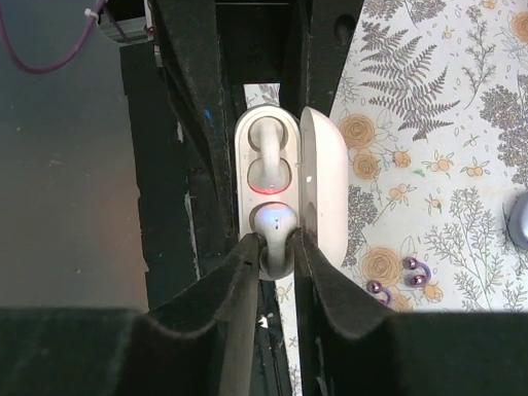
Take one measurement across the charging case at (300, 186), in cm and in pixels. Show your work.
True size ≈ 3.9 cm
Edges: (237, 186), (347, 186)
Size in the image = 347 − 237 = 110 px
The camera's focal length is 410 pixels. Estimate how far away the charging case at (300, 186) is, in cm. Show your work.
Depth = focal length × true size / size in the image = 410 × 3.9 / 110 = 14.5 cm
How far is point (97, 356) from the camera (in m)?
0.032
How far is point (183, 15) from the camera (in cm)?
13.0
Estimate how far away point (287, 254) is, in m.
0.141
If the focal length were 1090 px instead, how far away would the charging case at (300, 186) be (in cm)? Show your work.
Depth = focal length × true size / size in the image = 1090 × 3.9 / 110 = 38.6 cm
